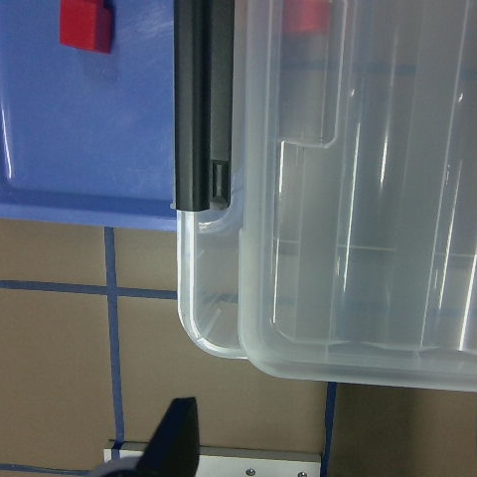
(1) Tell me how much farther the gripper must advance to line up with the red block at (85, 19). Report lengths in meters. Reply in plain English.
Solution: For the fingertips to be even with the red block at (85, 19), the arm must advance 0.255 m.
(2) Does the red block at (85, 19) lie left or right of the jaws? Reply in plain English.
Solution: From the hand's current position, the red block at (85, 19) is to the left.
